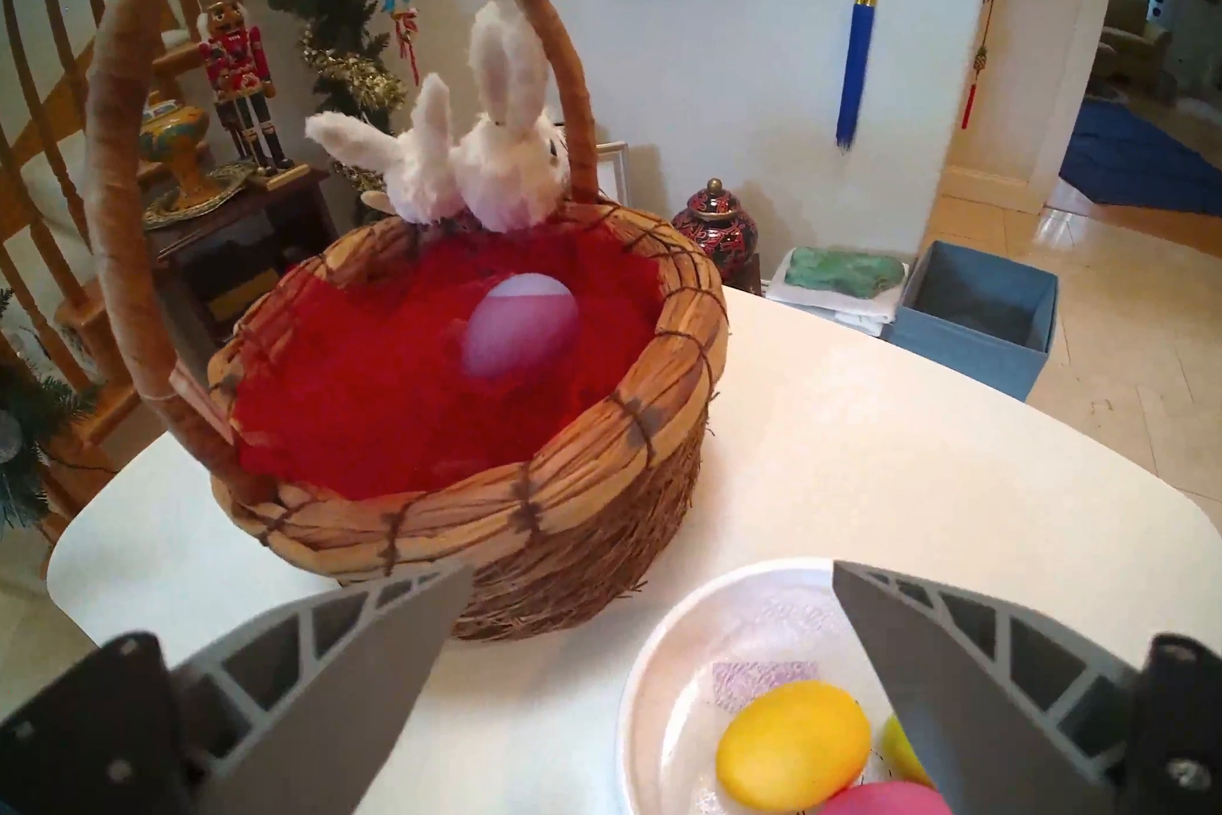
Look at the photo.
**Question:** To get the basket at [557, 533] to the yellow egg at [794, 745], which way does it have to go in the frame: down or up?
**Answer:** down

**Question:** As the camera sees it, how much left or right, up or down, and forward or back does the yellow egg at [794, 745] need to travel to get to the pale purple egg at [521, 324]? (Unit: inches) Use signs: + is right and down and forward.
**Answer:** -4, -6, +1

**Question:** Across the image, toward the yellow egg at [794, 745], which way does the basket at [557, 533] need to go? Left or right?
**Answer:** right

